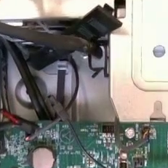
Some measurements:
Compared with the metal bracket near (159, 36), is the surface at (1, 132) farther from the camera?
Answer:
yes
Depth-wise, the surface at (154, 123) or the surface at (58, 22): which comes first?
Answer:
the surface at (58, 22)
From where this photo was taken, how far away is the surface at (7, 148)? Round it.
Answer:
24 centimeters
